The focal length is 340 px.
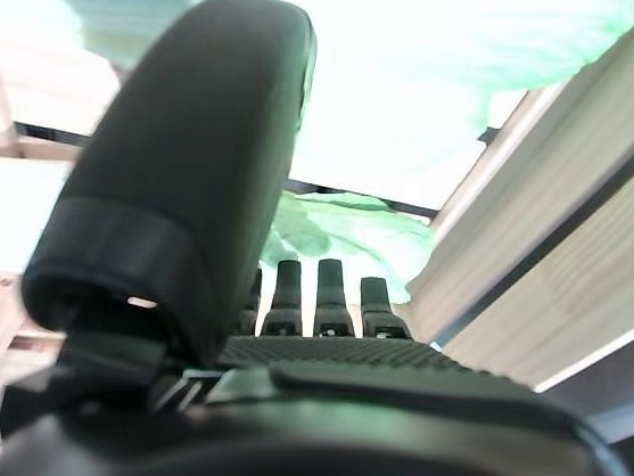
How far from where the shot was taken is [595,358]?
7.94 inches

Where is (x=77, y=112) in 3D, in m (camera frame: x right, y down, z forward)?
(-0.150, -0.079, 0.210)

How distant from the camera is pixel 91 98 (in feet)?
0.68

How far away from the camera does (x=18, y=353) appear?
0.805 ft

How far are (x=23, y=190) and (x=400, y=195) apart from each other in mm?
252

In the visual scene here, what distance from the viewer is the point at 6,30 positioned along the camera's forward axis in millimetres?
174

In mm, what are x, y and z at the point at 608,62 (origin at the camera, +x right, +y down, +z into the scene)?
(166, -101, 204)

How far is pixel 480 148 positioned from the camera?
258mm

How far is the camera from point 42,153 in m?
0.22

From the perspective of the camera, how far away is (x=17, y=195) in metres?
0.20

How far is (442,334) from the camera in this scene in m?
0.30

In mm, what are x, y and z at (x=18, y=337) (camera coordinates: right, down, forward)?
(-222, 74, 248)

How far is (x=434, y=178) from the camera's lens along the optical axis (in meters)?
0.27
